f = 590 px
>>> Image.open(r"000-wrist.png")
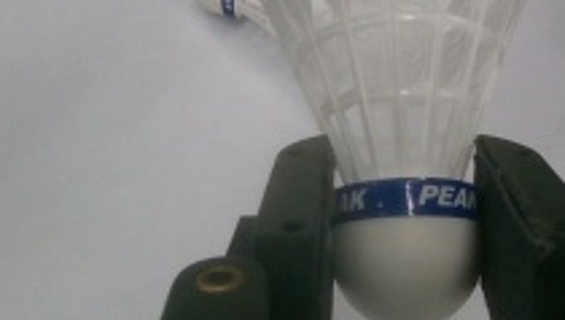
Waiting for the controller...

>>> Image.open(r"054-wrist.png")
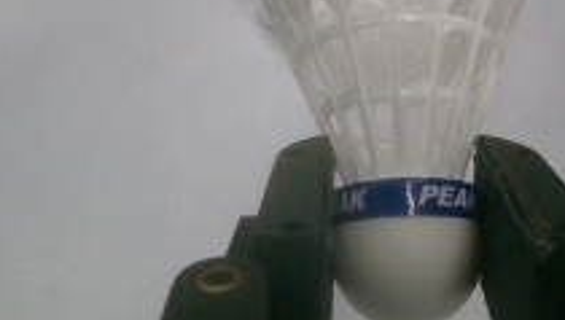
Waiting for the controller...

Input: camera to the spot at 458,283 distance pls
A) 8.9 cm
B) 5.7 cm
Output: A
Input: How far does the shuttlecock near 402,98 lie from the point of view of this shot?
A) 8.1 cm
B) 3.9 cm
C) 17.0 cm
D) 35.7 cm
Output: A
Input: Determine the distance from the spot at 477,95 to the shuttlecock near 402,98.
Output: 1.2 cm
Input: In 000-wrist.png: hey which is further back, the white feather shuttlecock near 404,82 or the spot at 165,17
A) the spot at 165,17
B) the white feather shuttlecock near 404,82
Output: A
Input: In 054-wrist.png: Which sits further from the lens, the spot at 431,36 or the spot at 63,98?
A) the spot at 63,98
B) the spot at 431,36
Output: A
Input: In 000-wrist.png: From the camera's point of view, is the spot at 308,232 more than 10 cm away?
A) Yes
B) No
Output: B
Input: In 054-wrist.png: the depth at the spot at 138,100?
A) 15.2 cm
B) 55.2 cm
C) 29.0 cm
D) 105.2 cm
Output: C
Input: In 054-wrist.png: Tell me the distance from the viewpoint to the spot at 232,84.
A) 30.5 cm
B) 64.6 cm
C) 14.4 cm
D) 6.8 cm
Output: A
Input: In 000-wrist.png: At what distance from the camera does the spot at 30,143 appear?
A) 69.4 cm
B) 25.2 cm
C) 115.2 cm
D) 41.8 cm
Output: B
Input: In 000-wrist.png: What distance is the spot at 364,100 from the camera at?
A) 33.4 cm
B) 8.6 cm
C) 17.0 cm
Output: B
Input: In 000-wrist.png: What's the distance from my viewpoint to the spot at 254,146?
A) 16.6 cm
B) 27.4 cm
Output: B
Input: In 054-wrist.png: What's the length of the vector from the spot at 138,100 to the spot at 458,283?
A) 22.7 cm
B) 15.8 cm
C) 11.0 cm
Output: A
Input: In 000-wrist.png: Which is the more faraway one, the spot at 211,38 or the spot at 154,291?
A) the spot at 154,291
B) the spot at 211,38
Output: B
